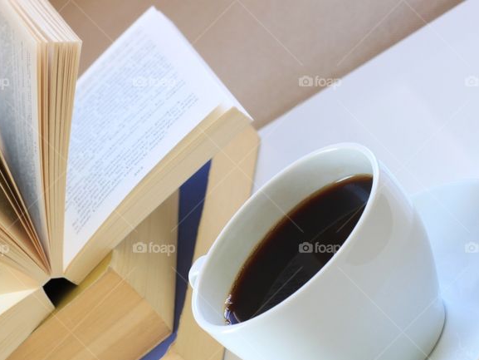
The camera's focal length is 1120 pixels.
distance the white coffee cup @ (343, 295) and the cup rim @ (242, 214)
6.3 centimetres
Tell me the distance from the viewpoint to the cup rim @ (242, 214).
42.3 centimetres
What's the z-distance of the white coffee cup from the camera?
37.6 centimetres
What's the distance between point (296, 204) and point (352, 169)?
2.7 centimetres
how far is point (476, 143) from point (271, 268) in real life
11.8 centimetres
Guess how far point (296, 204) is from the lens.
42.5 centimetres
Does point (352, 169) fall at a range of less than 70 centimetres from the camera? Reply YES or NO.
YES
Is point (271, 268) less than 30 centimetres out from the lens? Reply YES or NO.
NO
